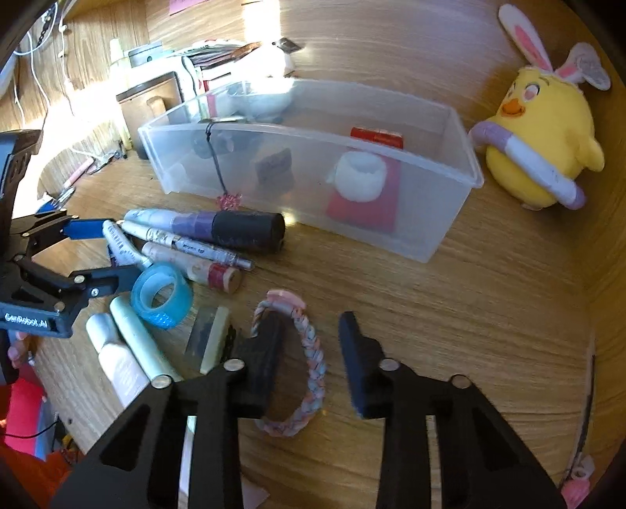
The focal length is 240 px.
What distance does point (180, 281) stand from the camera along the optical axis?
0.429ft

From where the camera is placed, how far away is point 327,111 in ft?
0.779

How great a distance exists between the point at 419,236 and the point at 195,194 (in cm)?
19.2

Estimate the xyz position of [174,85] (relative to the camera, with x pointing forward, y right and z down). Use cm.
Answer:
(22.3, -17.9, -23.2)

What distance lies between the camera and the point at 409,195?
118 mm

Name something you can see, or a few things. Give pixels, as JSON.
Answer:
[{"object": "yellow plush chick", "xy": [544, 137]}, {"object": "clear plastic bin", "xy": [465, 156]}]

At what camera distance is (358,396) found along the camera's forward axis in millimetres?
69

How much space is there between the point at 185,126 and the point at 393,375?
18.8cm

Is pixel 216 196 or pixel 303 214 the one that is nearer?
pixel 303 214

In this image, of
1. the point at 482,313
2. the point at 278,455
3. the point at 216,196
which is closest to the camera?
the point at 278,455

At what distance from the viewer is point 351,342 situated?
0.302 feet

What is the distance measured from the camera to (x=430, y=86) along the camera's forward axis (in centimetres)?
24.8

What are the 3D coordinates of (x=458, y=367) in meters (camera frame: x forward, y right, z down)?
(0.108, 0.085, 0.061)

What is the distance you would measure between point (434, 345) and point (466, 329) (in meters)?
0.027

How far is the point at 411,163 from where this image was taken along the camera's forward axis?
102 mm

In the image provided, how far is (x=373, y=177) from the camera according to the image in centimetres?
12.0

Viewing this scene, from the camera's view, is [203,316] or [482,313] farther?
[482,313]

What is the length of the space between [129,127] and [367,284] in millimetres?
348
